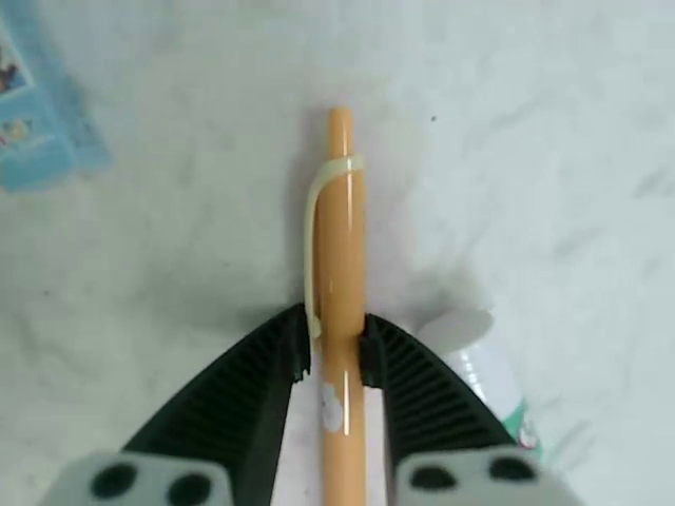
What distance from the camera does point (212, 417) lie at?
0.293 feet

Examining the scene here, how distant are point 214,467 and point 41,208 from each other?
0.08 metres

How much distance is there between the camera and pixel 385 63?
4.51 inches

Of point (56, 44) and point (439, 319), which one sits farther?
point (439, 319)

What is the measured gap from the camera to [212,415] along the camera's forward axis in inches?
3.54

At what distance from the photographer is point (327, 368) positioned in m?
0.12

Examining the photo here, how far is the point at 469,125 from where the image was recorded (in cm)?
12.0

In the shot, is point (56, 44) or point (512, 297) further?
point (512, 297)

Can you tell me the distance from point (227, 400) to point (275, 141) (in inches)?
2.39

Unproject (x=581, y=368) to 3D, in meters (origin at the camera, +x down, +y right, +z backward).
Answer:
(0.034, 0.069, -0.141)

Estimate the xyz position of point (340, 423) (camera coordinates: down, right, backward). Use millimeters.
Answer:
(45, -2, -127)

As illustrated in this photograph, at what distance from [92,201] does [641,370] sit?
6.28 inches

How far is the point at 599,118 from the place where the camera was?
0.404 ft

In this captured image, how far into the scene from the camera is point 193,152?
0.377 feet

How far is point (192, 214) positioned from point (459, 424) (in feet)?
0.26

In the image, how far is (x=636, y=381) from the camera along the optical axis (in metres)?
0.14
